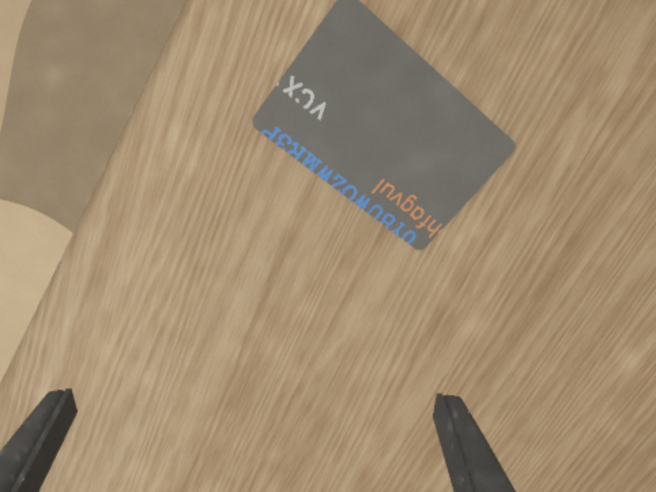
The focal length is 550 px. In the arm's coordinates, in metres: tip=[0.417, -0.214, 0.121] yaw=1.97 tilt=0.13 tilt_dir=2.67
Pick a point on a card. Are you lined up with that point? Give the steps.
Card: pixel (381, 124)
Where the gripper would land: (248, 230)
Error right in the picture ≈ 0.049 m
Error up in the picture ≈ 0.040 m
Picture right, in the arm's axes = (cos(yaw), sin(yaw)) = (cos(1.97), sin(1.97)) = (-0.389, 0.921)
Picture up, in the arm's axes = (-sin(yaw), cos(yaw)) = (-0.921, -0.389)
Move = error right × picture right + error up × picture up = 0.049 × (-0.389, 0.921) + 0.040 × (-0.921, -0.389) = (-0.056, 0.030) m
Goal = tip + move = (0.417, -0.214) + (-0.056, 0.030) = (0.361, -0.184) m
Distance to move = √((-0.056)² + 0.030²) = 0.064 m
Lined up (within 0.02 m)? 0.064 ≥ 0.02, so no
